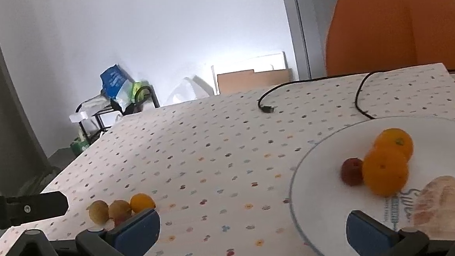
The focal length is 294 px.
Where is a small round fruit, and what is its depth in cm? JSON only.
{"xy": [352, 172], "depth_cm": 25.1}
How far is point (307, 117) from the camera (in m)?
0.405
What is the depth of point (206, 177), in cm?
33.4
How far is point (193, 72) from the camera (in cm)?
182.8
